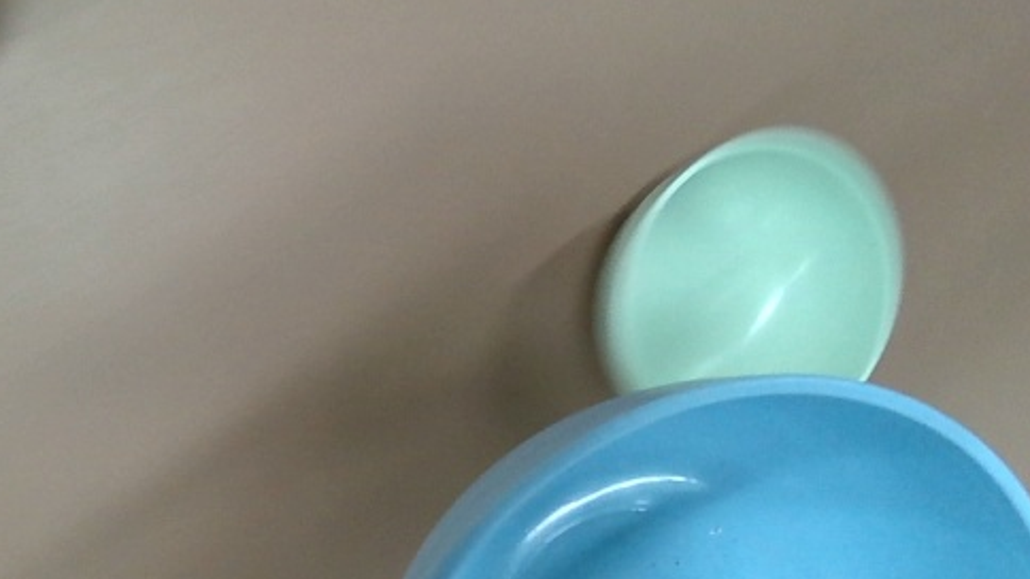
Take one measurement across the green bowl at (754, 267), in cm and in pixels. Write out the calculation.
True size ~ 14.0 cm
Edges: (603, 266), (900, 248)
Size in the image = sqrt((900 - 603)**2 + (266 - 248)**2) = 298 px
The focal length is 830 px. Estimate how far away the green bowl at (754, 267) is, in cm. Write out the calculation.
Depth = focal length * true size / size in the image = 830 * 14.0 / 298 = 39.0 cm
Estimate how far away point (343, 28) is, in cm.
32.7
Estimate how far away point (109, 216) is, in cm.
32.1
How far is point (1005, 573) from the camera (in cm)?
15.9
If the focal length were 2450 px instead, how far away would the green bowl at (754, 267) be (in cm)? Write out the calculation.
Depth = focal length * true size / size in the image = 2450 * 14.0 / 298 = 115.1 cm
